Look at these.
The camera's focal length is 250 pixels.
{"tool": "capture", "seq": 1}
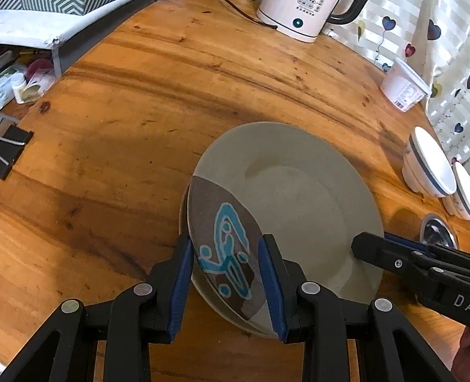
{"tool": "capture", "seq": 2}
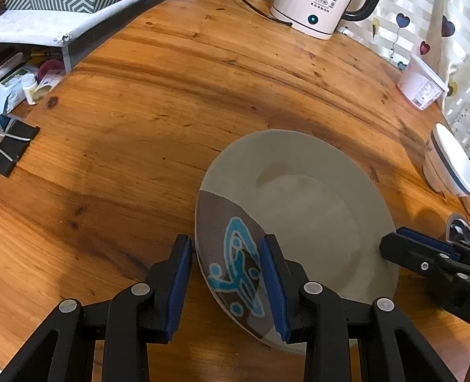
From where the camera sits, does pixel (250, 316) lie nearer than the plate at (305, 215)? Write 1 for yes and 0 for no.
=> 1
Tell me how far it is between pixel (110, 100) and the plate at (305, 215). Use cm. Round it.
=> 18 centimetres
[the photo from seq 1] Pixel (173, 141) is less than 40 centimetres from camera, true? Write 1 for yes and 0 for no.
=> 1
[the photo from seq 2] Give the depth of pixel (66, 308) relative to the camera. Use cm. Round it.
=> 6 centimetres
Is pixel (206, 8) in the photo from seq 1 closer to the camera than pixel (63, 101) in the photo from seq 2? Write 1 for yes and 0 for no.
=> 0
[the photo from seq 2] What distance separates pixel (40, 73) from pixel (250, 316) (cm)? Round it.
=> 71 centimetres
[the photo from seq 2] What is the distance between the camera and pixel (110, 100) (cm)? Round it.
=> 18 centimetres
